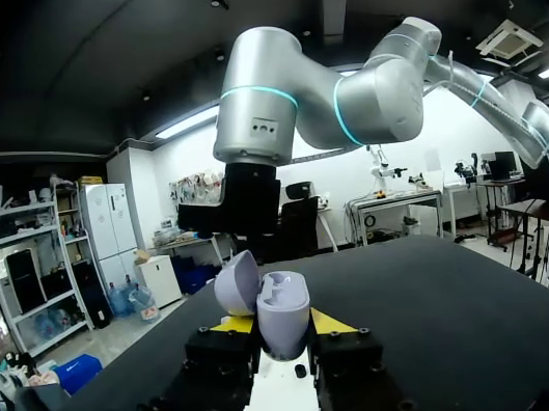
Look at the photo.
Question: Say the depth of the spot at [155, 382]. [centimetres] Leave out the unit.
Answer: 18.3

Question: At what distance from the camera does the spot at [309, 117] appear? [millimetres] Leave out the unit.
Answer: 260

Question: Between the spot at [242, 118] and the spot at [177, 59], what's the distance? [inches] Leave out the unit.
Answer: 129.1

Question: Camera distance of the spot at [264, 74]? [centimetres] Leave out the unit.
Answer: 21.5

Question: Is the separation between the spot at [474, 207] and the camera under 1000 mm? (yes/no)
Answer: No.

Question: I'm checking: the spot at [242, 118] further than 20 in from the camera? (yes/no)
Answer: No.

